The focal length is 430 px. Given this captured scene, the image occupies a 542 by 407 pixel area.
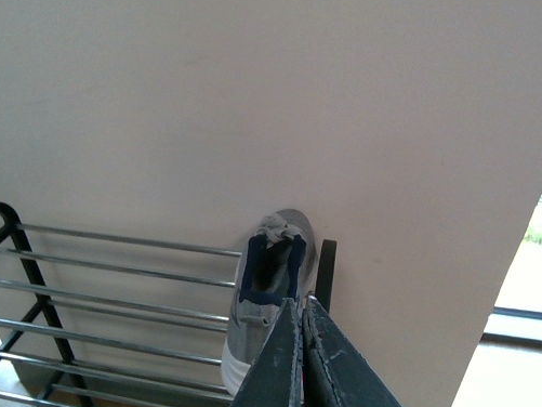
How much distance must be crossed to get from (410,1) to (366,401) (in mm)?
463

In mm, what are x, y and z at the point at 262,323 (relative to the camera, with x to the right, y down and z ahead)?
(-8, 109, 389)

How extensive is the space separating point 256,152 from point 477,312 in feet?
1.301

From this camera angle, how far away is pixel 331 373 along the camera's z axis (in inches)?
2.85

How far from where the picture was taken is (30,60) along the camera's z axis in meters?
0.533

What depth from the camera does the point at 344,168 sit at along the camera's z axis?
54.4cm

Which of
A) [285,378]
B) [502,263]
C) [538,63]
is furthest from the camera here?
[502,263]

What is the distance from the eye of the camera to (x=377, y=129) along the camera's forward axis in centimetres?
51.6

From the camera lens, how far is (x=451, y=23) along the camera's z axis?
448mm

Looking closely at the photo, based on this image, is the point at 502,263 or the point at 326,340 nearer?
the point at 326,340

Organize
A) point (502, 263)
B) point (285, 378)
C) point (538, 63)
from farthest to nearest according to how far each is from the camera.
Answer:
point (502, 263) > point (538, 63) > point (285, 378)

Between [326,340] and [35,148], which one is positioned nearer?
[326,340]

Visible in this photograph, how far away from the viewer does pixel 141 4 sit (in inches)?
19.01

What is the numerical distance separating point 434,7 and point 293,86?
166 millimetres

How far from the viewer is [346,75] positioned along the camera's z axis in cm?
49.0

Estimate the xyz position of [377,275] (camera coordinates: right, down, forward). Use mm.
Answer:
(151, 103, 615)

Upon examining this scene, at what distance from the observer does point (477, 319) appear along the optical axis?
632 mm

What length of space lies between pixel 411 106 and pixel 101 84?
0.378m

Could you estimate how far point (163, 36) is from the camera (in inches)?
19.58

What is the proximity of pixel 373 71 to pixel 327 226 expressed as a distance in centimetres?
20.9

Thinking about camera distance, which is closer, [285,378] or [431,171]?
[285,378]

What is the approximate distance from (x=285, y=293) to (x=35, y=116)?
41.2cm

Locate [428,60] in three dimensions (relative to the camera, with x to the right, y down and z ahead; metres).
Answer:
(0.171, -0.155, 0.471)
